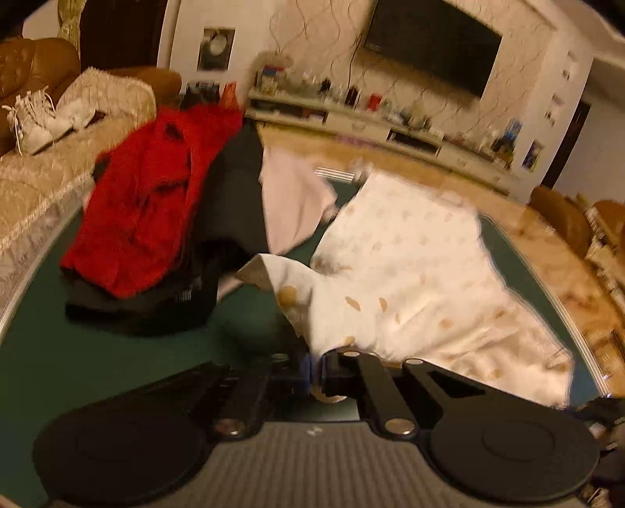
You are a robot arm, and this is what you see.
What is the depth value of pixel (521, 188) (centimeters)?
The z-distance from the camera to pixel (521, 188) is 245.5 cm.

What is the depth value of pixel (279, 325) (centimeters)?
The z-distance from the camera to pixel (279, 325) is 26.0 cm.

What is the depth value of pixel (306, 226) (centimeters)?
The z-distance from the camera to pixel (306, 226) is 36.2 cm.

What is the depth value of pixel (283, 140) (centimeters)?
The z-distance from the camera to pixel (283, 140) is 66.6 cm.

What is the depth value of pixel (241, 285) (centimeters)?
The z-distance from the camera to pixel (241, 285) is 28.4 cm.

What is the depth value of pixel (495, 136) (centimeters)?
The z-distance from the camera to pixel (495, 136) is 211.4 cm.

